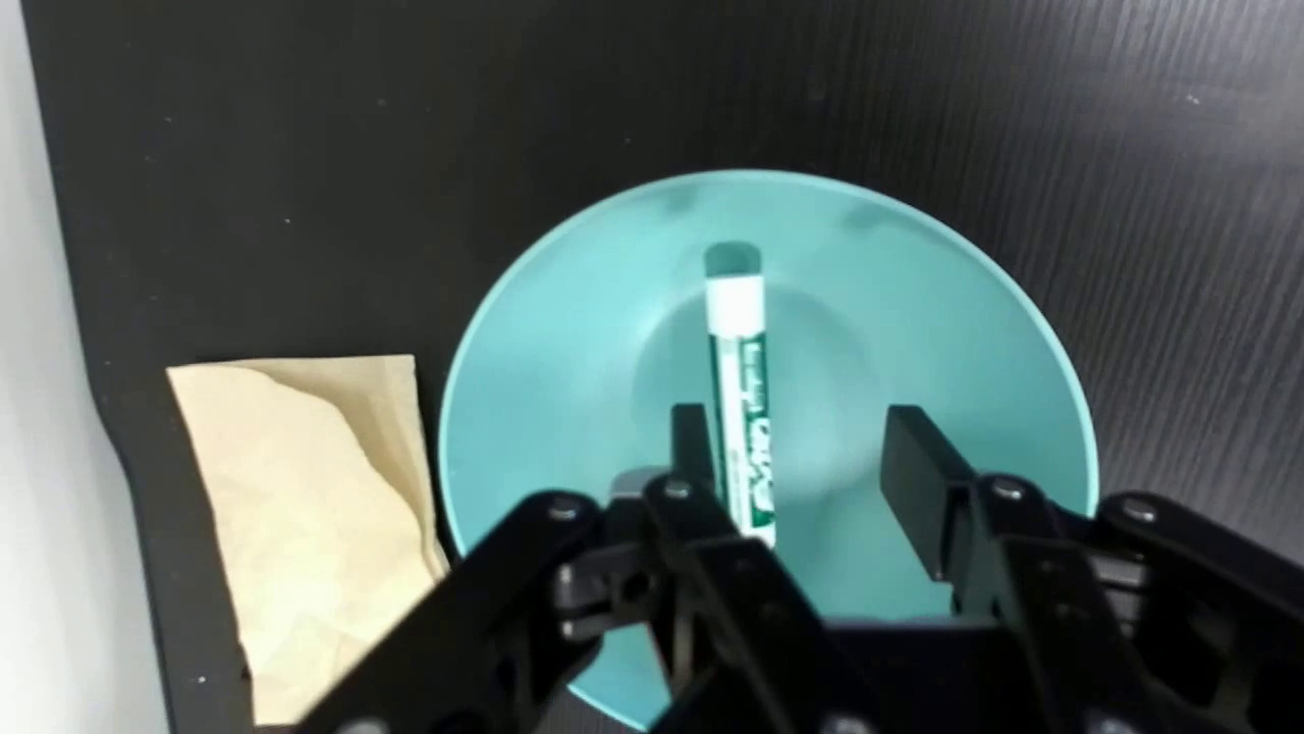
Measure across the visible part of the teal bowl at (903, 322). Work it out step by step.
Physical size ≈ 17.4 cm
Opposite edges: (465, 334), (1094, 444)
Size in pixels = √((1094 - 465)² + (444 - 334)²) = 639 px
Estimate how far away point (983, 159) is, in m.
0.23
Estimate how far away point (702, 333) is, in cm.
26.7
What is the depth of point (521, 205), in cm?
26.7
